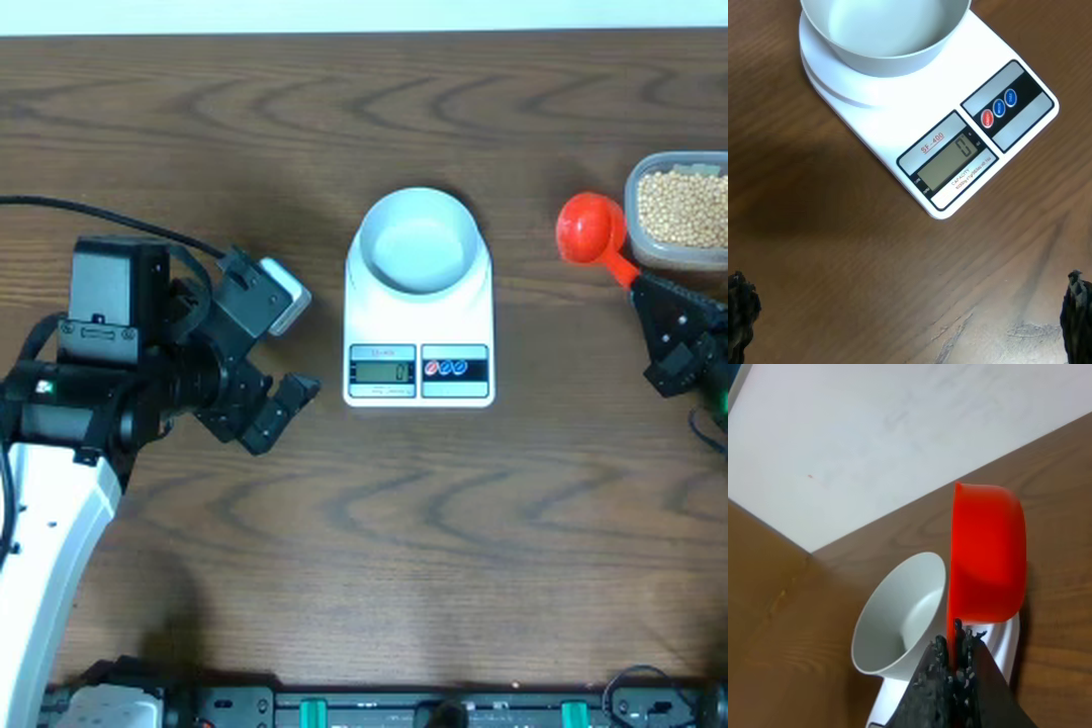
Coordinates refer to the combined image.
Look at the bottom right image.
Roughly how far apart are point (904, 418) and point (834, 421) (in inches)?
5.41

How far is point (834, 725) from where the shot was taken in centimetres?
43.0

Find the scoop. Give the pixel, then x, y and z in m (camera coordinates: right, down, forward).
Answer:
(985, 554), at (0.021, 0.002, 0.095)

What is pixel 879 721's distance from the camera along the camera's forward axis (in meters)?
0.333

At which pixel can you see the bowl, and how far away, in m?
(899,618), 0.362 m

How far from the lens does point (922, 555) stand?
0.331 m

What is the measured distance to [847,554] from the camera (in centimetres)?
80.6

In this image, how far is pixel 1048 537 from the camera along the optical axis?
1.118 ft

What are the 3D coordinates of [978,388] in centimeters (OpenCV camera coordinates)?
(9.1, -21.0, 45.5)

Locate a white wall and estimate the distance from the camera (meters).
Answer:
(928, 419), 0.527 meters

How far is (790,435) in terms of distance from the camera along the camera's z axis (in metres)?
0.686

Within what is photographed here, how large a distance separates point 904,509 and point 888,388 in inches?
9.67

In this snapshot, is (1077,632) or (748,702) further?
(748,702)

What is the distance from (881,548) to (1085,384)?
427 millimetres

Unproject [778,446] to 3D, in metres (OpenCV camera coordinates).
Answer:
(-0.261, -0.200, 0.729)

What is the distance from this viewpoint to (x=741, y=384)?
63.4 centimetres

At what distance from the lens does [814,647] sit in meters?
0.618

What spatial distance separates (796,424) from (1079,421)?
48.3cm

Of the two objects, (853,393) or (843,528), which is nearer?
(853,393)

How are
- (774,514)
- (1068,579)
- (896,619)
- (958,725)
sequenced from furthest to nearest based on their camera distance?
(774,514) > (896,619) > (1068,579) > (958,725)
